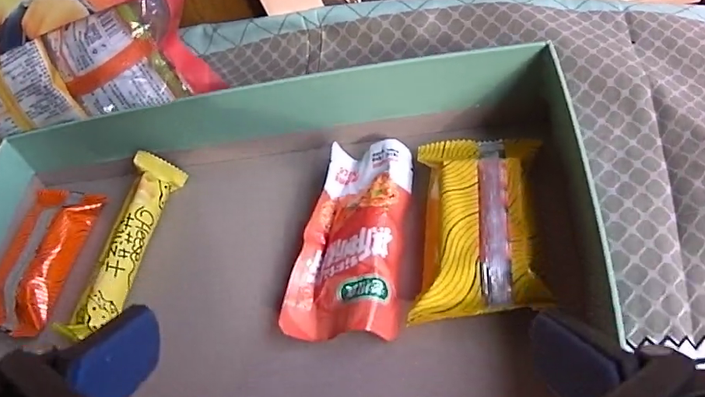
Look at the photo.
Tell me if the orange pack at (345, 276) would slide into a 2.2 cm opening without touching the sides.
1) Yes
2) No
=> 2
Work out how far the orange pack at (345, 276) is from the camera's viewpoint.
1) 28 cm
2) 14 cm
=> 1
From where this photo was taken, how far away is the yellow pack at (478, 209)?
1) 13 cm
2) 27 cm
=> 2
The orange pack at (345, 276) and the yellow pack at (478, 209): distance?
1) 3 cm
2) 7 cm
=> 2
